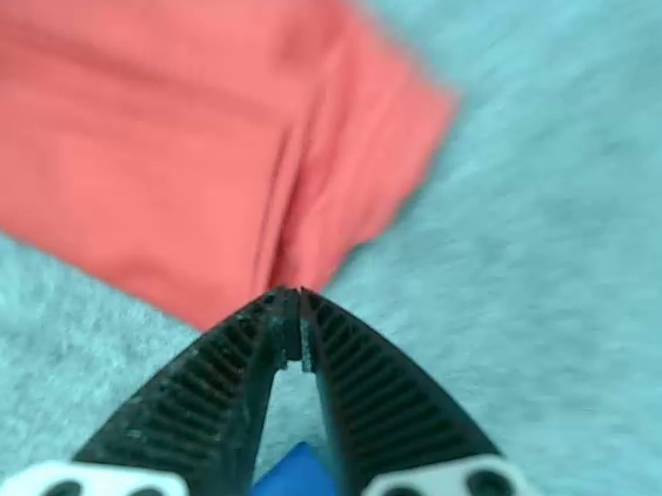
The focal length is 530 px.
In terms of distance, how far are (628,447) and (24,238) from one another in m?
0.297

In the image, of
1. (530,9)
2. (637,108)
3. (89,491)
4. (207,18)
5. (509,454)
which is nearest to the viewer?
(89,491)

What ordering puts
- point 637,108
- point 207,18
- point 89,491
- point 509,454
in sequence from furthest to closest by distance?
point 509,454
point 637,108
point 207,18
point 89,491

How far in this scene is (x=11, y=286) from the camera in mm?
191

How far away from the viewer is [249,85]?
0.190 metres

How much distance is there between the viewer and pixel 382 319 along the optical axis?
227 millimetres

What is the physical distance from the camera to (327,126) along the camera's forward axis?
0.633 feet

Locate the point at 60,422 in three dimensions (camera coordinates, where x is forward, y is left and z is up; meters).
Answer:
(0.208, 0.107, -0.069)

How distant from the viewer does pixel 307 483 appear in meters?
0.227

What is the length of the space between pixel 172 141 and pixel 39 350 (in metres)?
0.094

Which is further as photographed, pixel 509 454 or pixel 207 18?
pixel 509 454

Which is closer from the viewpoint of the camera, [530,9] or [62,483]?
[62,483]

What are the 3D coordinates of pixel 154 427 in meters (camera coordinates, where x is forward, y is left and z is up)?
(0.088, 0.029, -0.030)

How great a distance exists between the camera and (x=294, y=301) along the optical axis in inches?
5.16

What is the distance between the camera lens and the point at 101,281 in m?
0.197

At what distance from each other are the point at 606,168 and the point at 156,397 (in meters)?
0.212

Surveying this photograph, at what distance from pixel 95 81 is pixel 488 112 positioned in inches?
5.76

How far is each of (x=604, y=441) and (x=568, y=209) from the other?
12.6 centimetres

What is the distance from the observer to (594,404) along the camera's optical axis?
267mm

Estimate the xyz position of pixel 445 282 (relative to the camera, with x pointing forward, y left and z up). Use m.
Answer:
(0.229, -0.048, -0.015)

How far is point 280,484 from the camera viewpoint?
22.6 centimetres

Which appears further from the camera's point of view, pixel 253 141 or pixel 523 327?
pixel 523 327

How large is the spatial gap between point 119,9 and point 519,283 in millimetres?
190
